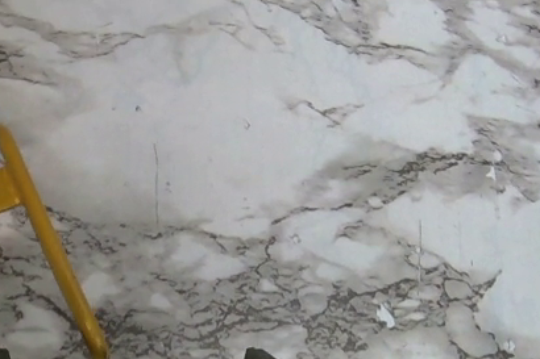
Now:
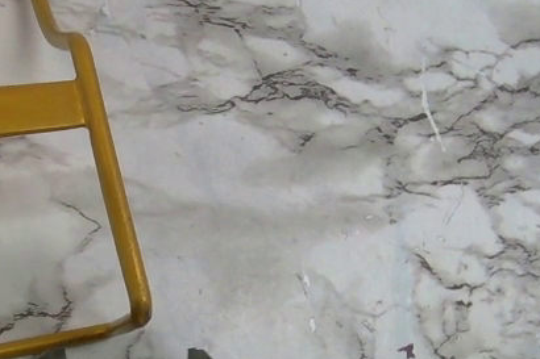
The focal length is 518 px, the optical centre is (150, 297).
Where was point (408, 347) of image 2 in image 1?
out of view
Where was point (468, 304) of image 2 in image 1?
out of view
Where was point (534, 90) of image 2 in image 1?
out of view
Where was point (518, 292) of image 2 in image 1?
out of view
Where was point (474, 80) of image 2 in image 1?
out of view
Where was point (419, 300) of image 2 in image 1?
out of view
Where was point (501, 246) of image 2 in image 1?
out of view
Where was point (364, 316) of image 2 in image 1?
out of view
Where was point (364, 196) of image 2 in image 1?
out of view
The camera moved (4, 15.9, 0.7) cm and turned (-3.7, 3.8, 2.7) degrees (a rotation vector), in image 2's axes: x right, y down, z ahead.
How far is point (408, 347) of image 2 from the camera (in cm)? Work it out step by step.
Match in image 1: out of view, so can't triangulate
Estimated depth ≈ 18.4 cm
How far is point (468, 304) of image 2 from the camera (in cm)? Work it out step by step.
Match in image 1: out of view, so can't triangulate
Estimated depth ≈ 19.3 cm
